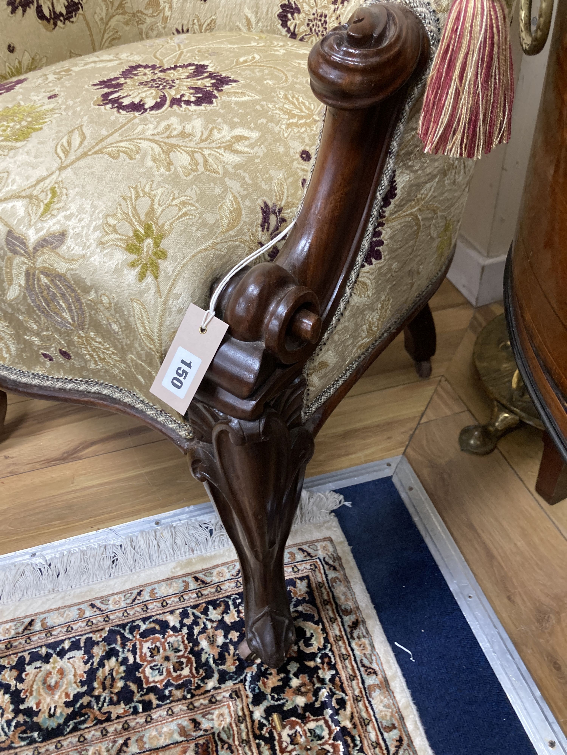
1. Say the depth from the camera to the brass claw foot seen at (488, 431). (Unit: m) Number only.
1.003
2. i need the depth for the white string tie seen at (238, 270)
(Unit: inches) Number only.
23.1
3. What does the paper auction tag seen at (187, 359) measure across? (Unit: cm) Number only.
3.0
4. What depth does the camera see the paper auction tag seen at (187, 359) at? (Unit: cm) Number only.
58.2
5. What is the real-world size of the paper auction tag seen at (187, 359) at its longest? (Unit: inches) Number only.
2.7
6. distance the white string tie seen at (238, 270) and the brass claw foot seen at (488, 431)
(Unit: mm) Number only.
519
